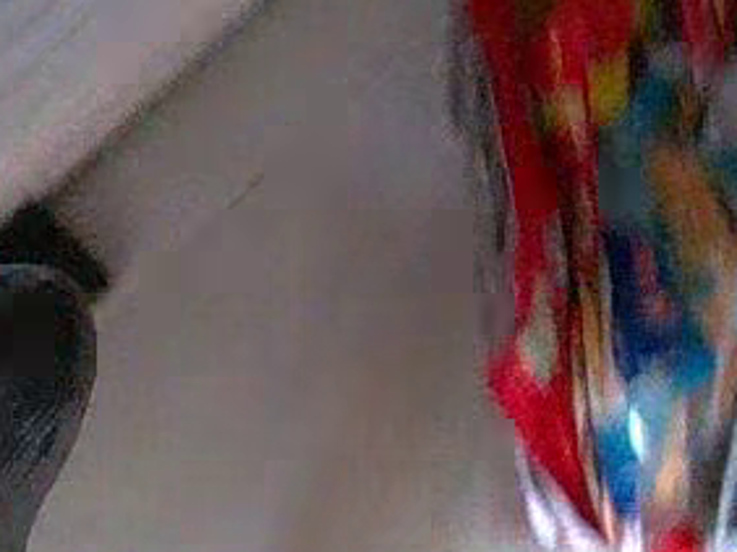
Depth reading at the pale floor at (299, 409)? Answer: 666 millimetres
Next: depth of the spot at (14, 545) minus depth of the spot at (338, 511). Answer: -565 millimetres
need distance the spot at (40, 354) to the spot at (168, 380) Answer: 585 millimetres
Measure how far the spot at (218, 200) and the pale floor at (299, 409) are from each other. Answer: 146 millimetres
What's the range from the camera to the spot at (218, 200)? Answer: 692 millimetres
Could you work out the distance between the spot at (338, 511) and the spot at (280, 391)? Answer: 82 millimetres
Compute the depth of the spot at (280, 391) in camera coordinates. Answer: 668 millimetres
